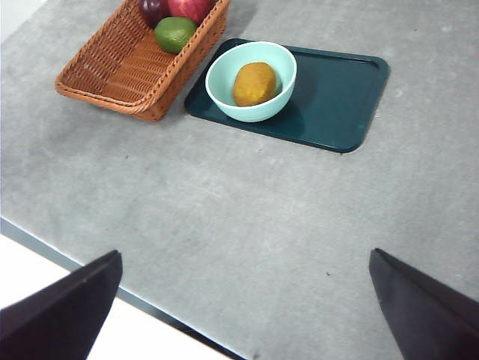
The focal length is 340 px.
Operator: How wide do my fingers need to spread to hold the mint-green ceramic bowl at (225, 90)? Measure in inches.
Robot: about 4.7 inches
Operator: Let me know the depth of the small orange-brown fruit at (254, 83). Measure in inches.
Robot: about 17.4 inches
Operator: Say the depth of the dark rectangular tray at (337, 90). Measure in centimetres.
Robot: about 46.5 centimetres
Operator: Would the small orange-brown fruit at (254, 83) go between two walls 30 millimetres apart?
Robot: no
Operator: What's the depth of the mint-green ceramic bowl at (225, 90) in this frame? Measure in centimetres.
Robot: about 47.8 centimetres
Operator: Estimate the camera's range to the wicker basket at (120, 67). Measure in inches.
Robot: about 23.0 inches
